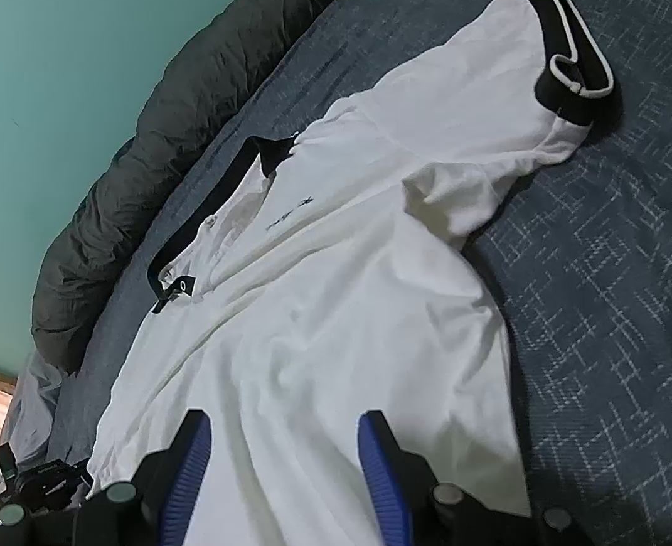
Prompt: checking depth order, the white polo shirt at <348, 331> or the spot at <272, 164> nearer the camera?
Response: the white polo shirt at <348, 331>

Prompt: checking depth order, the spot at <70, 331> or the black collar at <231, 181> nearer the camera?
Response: the black collar at <231, 181>

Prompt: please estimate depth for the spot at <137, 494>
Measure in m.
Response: 0.068 m

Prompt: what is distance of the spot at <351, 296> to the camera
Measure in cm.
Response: 21.0 cm

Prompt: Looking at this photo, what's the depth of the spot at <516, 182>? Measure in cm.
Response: 17.0 cm

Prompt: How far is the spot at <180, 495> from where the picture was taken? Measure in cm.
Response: 7.9 cm

